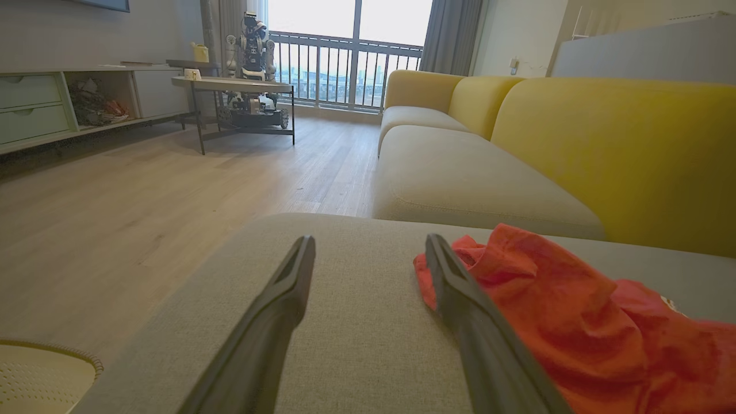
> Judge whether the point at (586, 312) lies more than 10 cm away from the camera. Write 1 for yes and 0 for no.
1
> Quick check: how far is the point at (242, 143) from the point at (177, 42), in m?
1.440 m or so.
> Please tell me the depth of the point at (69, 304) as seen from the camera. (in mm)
Roughly 716 mm from the viewpoint.
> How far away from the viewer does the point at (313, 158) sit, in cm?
Its depth is about 205.9 cm.
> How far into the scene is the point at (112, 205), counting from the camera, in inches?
46.6 in from the camera.
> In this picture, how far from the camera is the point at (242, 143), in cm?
Its depth is about 223.8 cm.
